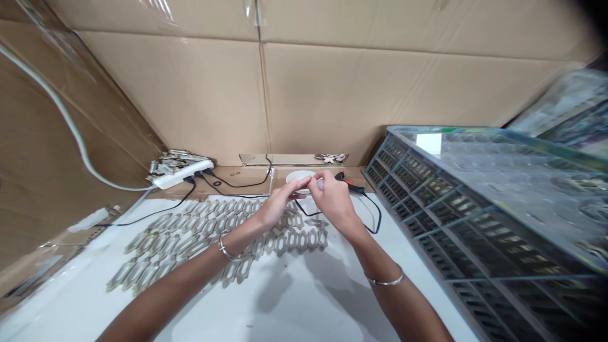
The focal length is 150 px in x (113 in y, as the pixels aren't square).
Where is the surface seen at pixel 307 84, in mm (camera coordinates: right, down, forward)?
(25, -284, 373)

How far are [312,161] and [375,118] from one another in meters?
0.308

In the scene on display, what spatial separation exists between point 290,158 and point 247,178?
0.240 metres

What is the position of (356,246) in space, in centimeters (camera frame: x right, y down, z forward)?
(9.0, 15.5, 22.7)

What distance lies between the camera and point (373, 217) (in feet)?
1.403

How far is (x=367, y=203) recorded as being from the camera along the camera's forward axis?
47.0 cm

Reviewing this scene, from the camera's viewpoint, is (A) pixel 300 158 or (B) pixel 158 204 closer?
(B) pixel 158 204

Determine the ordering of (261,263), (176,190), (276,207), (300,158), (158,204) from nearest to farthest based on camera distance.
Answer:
(276,207) → (261,263) → (158,204) → (176,190) → (300,158)

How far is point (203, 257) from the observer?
0.214 m

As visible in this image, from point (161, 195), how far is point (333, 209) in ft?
1.731

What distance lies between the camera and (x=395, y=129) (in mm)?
448

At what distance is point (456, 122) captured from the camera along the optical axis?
47.8 cm

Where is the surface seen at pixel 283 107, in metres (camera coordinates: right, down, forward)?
(-0.040, -0.234, 0.414)

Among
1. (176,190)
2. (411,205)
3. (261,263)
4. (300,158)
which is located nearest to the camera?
(261,263)

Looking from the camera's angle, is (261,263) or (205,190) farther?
(205,190)

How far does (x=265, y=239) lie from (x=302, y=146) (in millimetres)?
390

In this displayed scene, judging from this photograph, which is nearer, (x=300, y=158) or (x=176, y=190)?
(x=176, y=190)

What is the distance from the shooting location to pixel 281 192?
22.6 centimetres

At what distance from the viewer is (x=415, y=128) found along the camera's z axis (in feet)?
1.514

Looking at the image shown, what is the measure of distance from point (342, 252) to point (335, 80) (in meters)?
0.542

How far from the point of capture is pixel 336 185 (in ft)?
0.805

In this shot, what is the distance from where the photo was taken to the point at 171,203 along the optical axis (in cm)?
43.0

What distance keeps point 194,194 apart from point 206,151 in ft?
0.664
